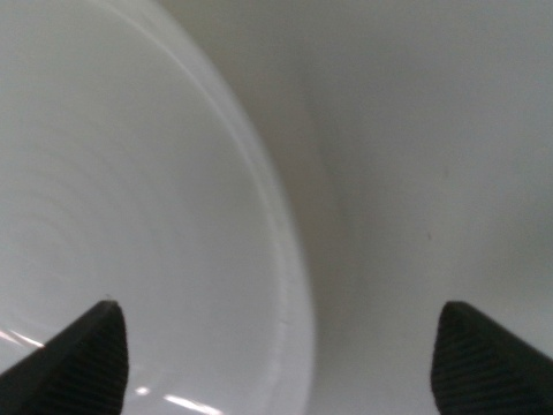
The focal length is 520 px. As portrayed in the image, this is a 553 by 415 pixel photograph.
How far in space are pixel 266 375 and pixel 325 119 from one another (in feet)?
0.265

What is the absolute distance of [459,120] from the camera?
12.7cm

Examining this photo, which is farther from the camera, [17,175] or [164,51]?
[17,175]

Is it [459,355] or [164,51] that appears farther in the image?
[164,51]

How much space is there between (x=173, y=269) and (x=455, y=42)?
98 mm

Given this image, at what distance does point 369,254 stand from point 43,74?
0.359ft

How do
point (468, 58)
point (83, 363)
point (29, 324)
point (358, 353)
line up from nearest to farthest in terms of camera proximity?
point (83, 363), point (468, 58), point (358, 353), point (29, 324)

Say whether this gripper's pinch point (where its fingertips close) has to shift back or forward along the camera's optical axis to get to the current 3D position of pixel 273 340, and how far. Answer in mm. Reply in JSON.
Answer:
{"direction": "forward", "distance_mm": 39}

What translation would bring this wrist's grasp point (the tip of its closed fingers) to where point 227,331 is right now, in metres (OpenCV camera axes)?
(-0.015, 0.006, 0.039)

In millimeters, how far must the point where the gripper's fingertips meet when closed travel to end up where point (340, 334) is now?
38

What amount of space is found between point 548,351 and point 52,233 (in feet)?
0.486

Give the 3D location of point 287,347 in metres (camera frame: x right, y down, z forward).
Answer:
(0.003, 0.042, 0.157)

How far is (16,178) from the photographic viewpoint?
0.546 ft

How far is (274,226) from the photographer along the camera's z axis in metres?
0.148

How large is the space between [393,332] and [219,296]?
0.167 ft

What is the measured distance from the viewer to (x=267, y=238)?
14.8 centimetres

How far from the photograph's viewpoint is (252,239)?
148 mm

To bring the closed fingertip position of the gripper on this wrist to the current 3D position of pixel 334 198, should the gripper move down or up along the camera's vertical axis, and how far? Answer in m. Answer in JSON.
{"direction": "up", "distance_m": 0.034}

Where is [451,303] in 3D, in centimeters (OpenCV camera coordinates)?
(3.9, 2.2, 12.1)

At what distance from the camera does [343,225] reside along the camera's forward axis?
14.3 centimetres

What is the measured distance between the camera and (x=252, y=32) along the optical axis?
134mm

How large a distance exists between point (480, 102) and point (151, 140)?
86 millimetres

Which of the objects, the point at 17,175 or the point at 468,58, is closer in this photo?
the point at 468,58

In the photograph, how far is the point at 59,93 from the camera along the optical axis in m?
0.152

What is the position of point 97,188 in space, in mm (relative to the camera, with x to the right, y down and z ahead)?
(-55, -6, 158)

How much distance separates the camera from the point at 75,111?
152mm

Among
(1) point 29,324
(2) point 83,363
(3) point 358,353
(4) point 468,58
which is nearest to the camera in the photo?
(2) point 83,363
